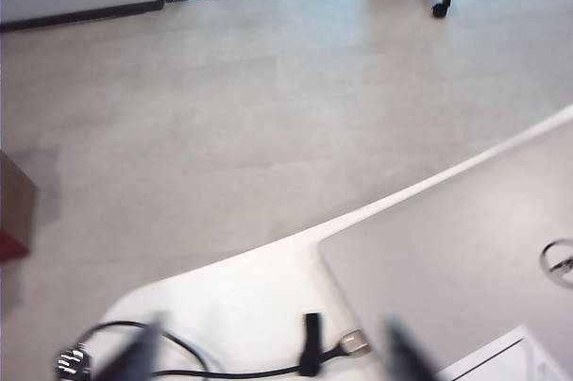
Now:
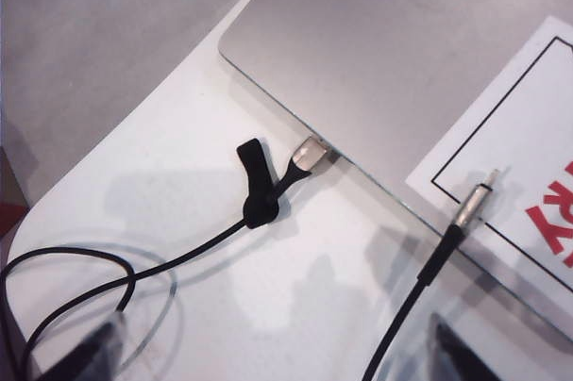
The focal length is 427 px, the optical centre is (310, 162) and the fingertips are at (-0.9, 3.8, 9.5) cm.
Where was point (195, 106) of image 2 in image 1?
[283, 271]
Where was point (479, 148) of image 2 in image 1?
out of view
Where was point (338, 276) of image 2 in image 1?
out of view
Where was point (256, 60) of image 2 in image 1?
[340, 266]
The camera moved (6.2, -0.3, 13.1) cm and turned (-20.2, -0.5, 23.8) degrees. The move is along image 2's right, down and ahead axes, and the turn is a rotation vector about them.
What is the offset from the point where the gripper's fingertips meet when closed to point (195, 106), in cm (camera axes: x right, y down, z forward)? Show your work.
Match in image 1: (283, 271)
Lens distortion: small
Without the rotation = (283, 271) rotated by (20.2, 0.5, -23.8) degrees = (302, 123)
Parallax in x = 302 - 195 = 107 px
Pixels from centre = 302 - 310 = -8 px
Depth = (focal length * move right - pixels from centre * move ahead) / parallax = (427 * 6.2 - (-8) * 13.1) / 107 = (2647.4 - (-104.8)) / 107 = 2752.2 / 107 = 25.7 cm
Right of the camera = (x - centre x) * depth / focal length = (195 - 310) * 25.7 / 427 = -6.9 cm
Down from the camera = (y - centre y) * depth / focal length = (106 - 162) * 25.7 / 427 = -3.4 cm
Offset = (right, down, depth) - fingertips = (-6.9, -3.4, 25.7) - (-0.9, 3.8, 9.5) = (-6.0, -7.2, 16.2) cm
Between the fingers? no
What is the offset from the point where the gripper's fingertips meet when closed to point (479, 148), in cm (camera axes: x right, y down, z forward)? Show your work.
Match in image 1: out of view, so can't triangulate
Depth: about 17.3 cm
Right of the camera = (x - centre x) * depth / focal length = (479 - 310) * 17.3 / 427 = 6.8 cm
Down from the camera = (y - centre y) * depth / focal length = (148 - 162) * 17.3 / 427 = -0.6 cm
Offset = (right, down, depth) - fingertips = (6.8, -0.6, 17.3) - (-0.9, 3.8, 9.5) = (7.7, -4.4, 7.8) cm
Between the fingers? no
